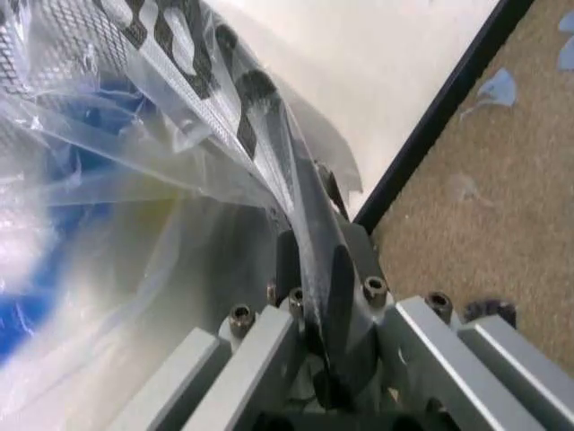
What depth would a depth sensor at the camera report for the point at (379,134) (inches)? 17.9in.
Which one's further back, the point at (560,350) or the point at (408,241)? The point at (408,241).
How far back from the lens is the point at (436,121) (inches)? 18.6in.
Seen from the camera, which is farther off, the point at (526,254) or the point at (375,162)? The point at (375,162).
